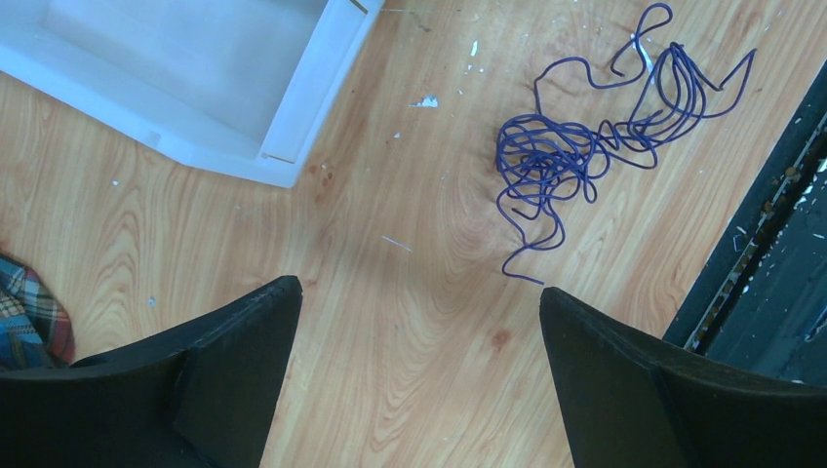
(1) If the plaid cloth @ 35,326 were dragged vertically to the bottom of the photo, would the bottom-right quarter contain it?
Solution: no
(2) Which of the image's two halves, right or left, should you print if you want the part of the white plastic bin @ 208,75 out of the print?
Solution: right
